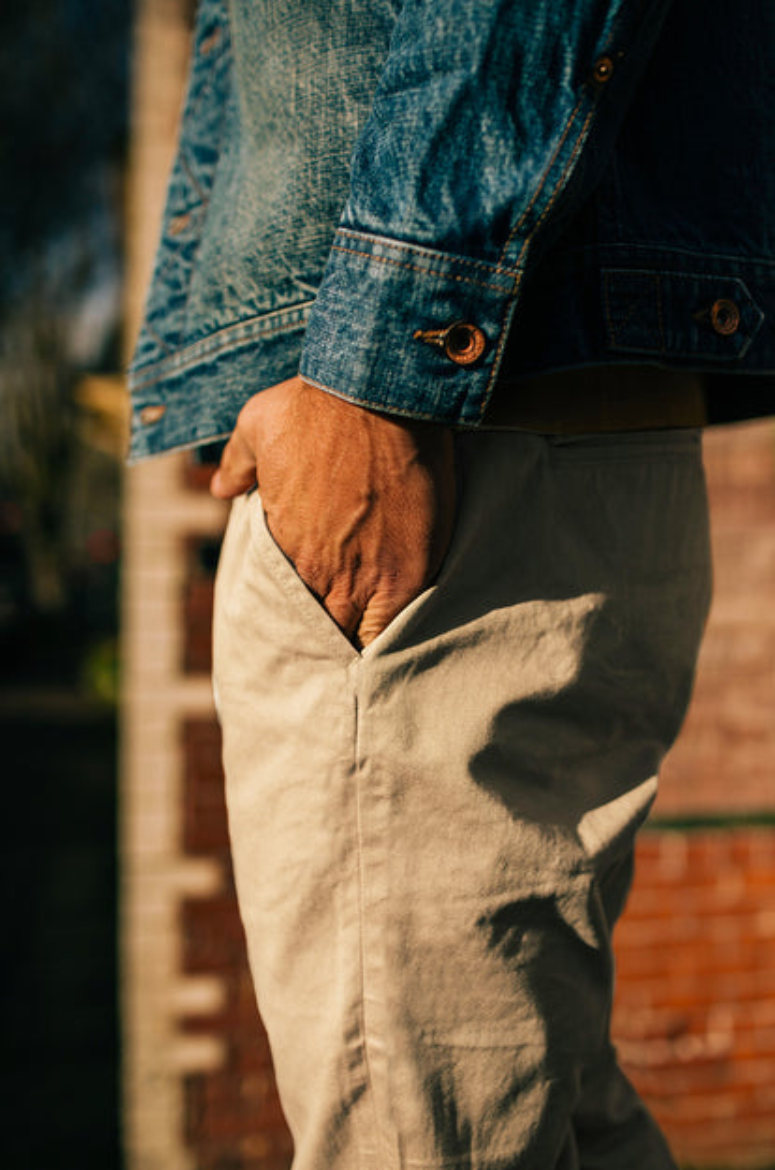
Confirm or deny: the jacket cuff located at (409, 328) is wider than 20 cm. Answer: No
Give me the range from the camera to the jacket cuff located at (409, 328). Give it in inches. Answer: Roughly 25.9 in.
